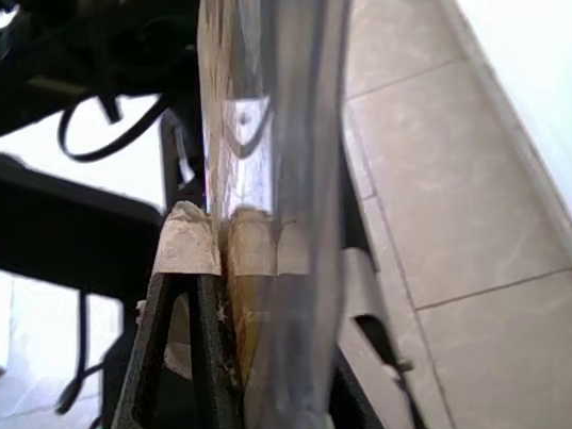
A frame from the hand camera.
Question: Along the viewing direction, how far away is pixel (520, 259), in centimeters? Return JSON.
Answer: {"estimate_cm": 149.8}

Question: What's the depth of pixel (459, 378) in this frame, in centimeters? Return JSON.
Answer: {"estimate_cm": 140.8}

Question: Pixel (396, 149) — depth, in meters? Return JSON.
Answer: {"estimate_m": 1.791}

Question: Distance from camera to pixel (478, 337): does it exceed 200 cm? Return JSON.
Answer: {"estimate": false}

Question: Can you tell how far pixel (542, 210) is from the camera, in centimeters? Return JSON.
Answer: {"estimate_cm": 153.9}

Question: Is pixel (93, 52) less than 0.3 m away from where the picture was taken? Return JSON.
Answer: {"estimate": false}

